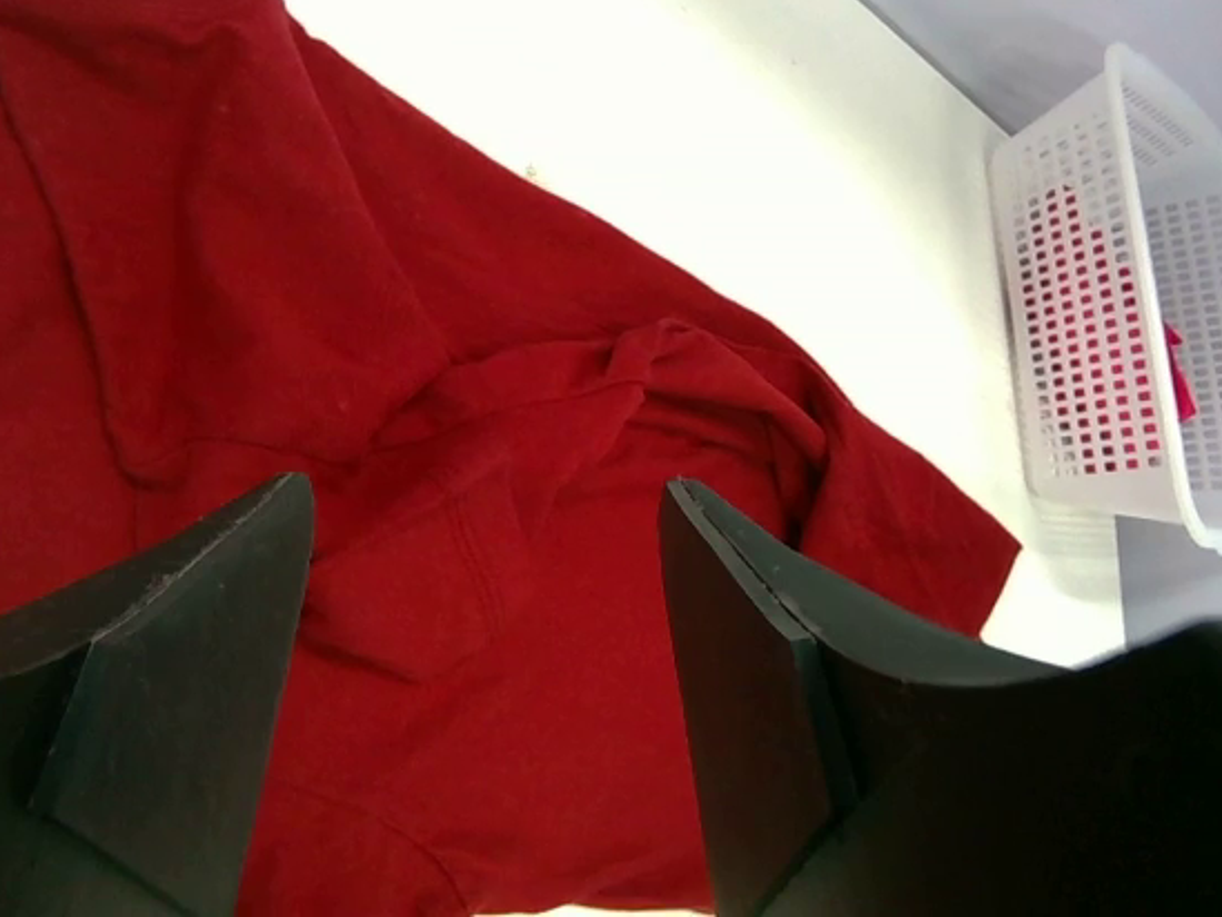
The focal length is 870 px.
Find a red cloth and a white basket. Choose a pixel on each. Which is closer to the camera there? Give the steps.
Red cloth: at (145, 261), depth ≈ 26.4 cm
White basket: at (1114, 203), depth ≈ 57.2 cm
Comparison: 26.4 < 57.2
Answer: red cloth
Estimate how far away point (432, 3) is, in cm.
36.8
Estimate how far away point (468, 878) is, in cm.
30.3
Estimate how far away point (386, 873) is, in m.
0.29
